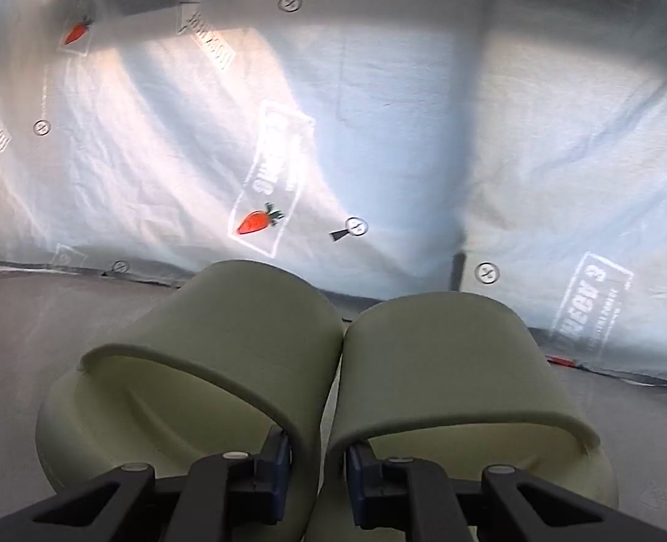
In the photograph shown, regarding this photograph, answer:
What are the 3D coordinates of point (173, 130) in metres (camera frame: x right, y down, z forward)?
(-0.246, -0.226, 0.674)

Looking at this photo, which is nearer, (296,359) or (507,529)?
(507,529)

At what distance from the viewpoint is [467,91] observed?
1.753 feet

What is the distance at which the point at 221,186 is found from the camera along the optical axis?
67.8 cm

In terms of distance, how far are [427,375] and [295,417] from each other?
39 mm

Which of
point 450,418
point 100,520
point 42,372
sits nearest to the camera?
point 100,520

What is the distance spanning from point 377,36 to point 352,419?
554mm

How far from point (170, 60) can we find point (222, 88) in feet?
0.37

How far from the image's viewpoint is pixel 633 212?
1.688ft

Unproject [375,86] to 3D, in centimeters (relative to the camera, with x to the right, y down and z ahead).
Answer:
(5.5, -23.9, 56.3)

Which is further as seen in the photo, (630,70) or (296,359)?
(630,70)

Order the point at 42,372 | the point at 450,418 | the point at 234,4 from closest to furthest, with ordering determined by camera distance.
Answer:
the point at 450,418 → the point at 42,372 → the point at 234,4

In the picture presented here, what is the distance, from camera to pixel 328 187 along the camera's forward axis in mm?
632

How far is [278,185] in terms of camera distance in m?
0.65

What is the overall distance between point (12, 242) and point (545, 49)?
946 millimetres

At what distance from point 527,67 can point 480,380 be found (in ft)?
1.72

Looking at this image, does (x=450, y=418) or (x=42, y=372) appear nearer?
(x=450, y=418)

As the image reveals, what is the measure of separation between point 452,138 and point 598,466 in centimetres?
50.4

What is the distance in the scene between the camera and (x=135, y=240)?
742 mm

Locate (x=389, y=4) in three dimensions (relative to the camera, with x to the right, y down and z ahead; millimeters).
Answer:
(75, -352, 534)

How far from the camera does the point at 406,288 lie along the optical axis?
0.64m

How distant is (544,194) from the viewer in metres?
0.55

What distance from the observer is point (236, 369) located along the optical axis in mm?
132
